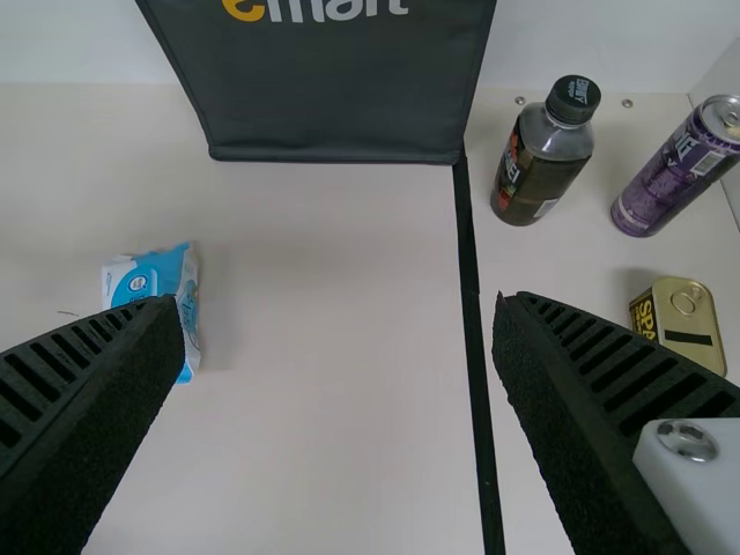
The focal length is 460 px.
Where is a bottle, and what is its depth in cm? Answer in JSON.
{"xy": [548, 150], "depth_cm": 39.8}
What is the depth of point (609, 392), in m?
0.076
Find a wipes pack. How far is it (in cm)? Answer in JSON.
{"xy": [157, 272], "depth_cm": 42.2}
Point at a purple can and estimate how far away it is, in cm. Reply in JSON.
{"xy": [700, 153], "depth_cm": 38.7}
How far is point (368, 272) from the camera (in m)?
0.484
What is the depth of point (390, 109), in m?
0.475
